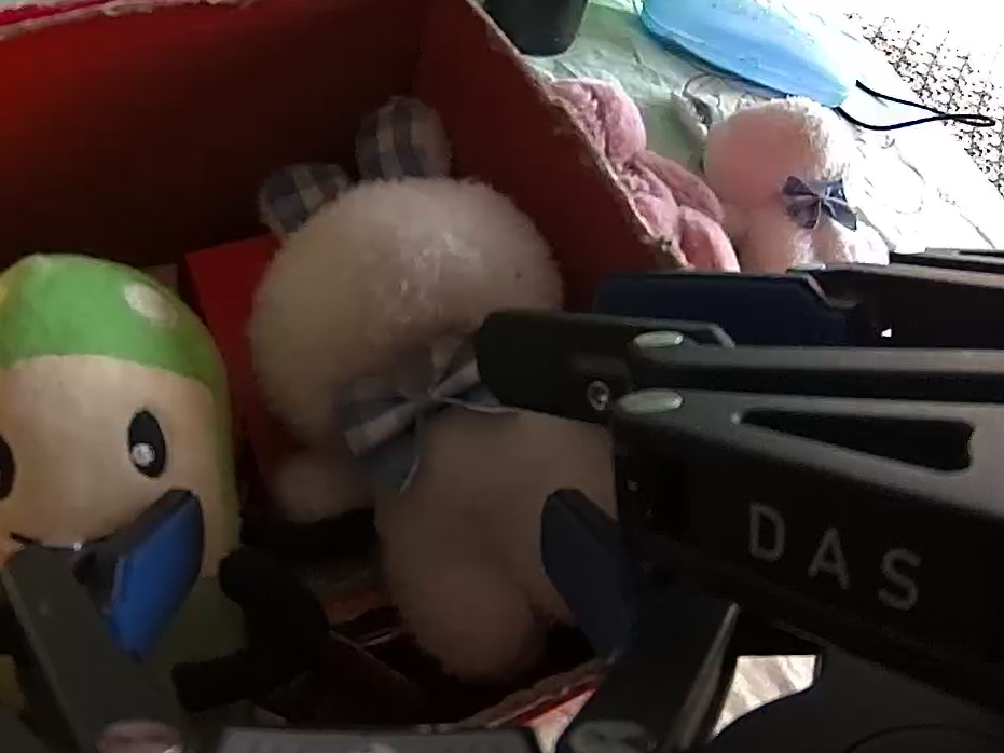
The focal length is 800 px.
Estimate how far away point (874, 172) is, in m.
0.44
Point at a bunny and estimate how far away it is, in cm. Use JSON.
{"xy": [388, 269], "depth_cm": 17.6}
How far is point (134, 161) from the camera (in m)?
0.23
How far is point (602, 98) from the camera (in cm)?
32.8
